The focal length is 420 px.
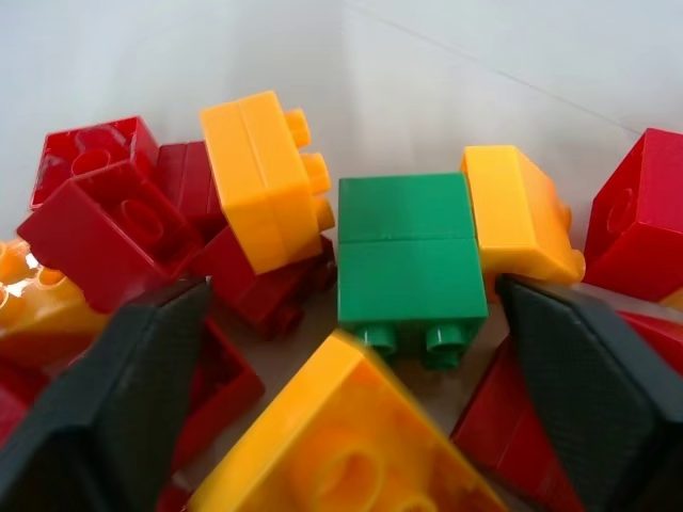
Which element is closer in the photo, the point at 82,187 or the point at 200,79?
the point at 82,187

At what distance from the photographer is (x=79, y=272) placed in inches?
3.69

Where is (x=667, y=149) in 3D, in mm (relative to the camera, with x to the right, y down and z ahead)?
(82, -26, 103)

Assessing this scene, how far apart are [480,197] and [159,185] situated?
8.8 cm

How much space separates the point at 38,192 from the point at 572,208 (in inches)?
6.10

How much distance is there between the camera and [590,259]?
114 mm

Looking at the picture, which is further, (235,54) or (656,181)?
(235,54)

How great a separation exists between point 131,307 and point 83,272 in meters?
0.03

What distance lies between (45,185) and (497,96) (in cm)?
15.4

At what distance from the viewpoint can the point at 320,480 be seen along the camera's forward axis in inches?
2.78

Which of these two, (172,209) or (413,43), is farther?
(413,43)

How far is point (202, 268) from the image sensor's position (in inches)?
4.31

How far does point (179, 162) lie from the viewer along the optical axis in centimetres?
12.6

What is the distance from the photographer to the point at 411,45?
17.9cm

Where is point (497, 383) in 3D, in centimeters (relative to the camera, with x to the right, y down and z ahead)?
(3.7, 2.9, 9.4)

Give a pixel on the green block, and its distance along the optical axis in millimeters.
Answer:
[411,256], 95 millimeters

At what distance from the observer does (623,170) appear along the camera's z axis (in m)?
0.11

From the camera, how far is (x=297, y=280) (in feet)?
0.36
